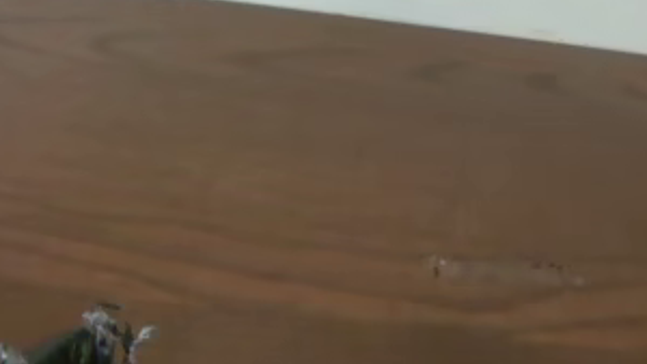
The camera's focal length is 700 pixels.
Question: Checking: how far is the point at (421, 162) from my camera right now? Give it in m. Reply in plain English.
Answer: I'd say 0.435 m.

Question: I want to know how far the point at (104, 128) is from the camera. Give it in m. Reply in plain English.
Answer: About 0.453 m.

Question: How far from the camera would you say the point at (238, 231) is? Give it in m. Reply in plain English.
Answer: The point at (238, 231) sits about 0.377 m away.

Question: From the point at (469, 158), how far is the point at (104, 128)? Give it in m. Reply in plain English.
Answer: Best guess: 0.225 m.

Question: If I'm looking through this camera, how far away is the point at (469, 158)? Give it in m. Reply in plain English.
Answer: Around 0.442 m.

Question: hey which is further back, the point at (579, 222) or the point at (162, 91)
Reply in plain English.
Answer: The point at (162, 91), by depth.

Question: Calculate the distance from the point at (579, 222) to the point at (253, 72). Give it in m. Reply in plain English.
Answer: About 0.257 m apart.

